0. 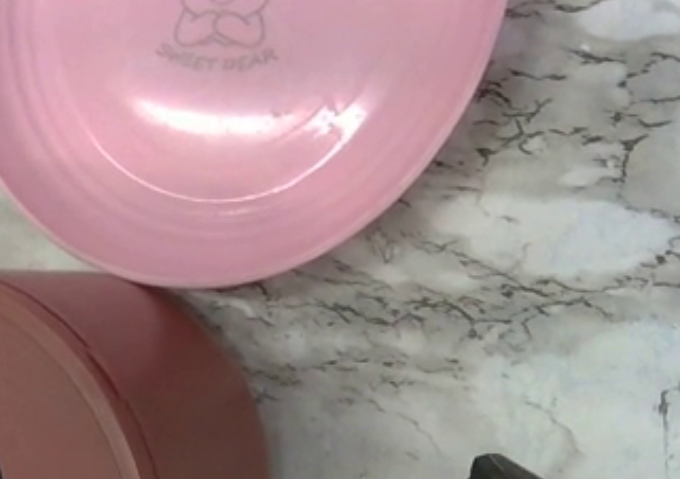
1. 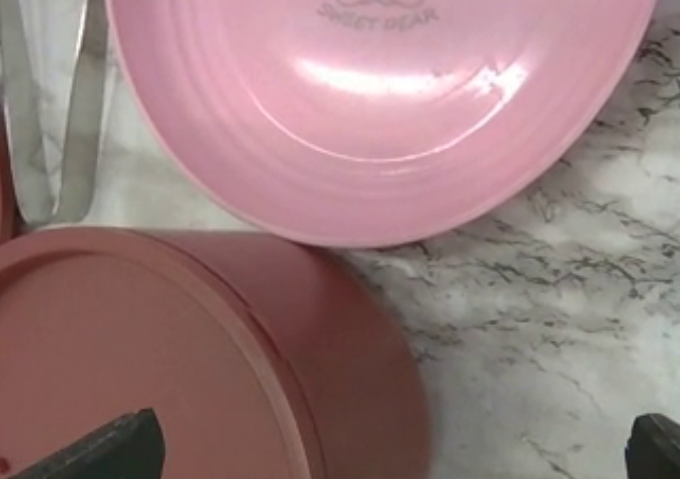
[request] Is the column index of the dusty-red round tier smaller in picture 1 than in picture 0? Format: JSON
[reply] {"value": "no"}
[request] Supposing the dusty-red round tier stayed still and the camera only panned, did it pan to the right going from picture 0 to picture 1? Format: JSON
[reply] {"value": "no"}
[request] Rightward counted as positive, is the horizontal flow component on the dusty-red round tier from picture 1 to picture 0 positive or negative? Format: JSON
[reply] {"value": "negative"}
